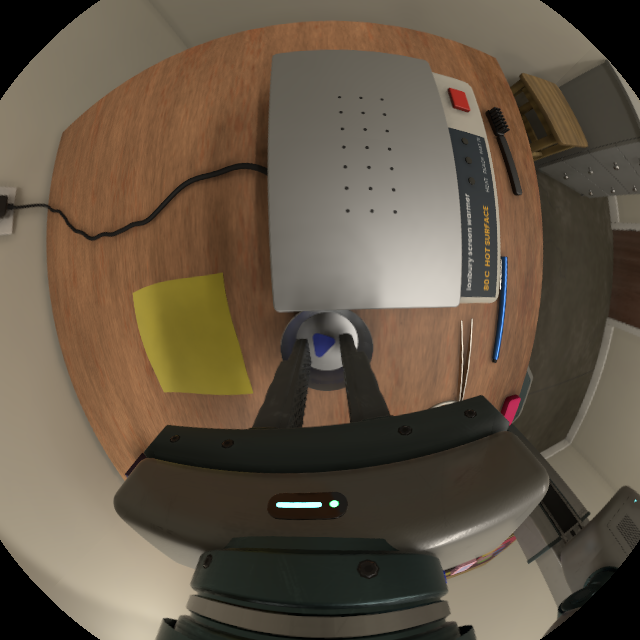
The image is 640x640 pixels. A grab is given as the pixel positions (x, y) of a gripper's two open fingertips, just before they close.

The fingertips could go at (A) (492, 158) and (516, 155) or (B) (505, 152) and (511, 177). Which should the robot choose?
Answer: A

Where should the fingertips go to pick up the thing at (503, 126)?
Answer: [[482, 132], [513, 133]]

